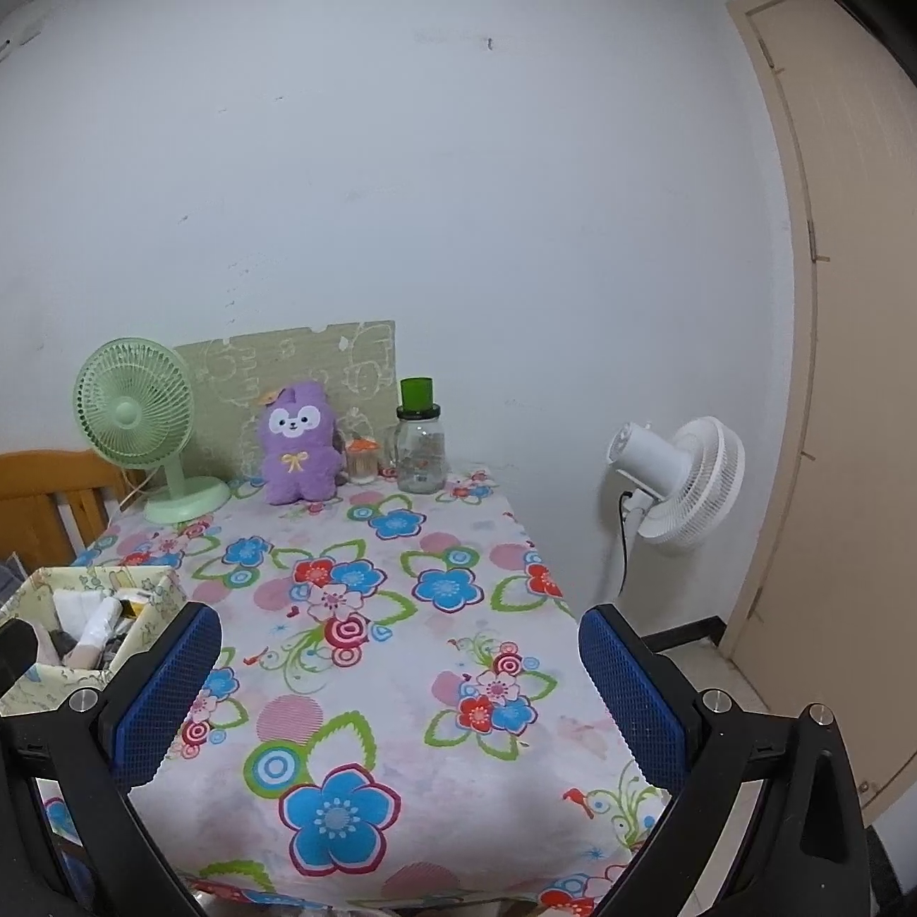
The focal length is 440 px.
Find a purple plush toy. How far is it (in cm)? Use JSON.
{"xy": [302, 463], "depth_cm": 70.5}
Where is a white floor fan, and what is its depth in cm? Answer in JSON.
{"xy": [690, 475], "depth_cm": 67.1}
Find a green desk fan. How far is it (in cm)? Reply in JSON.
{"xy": [133, 399], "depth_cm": 55.4}
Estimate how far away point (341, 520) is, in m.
0.652
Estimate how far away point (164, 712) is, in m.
0.072
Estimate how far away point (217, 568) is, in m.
0.544
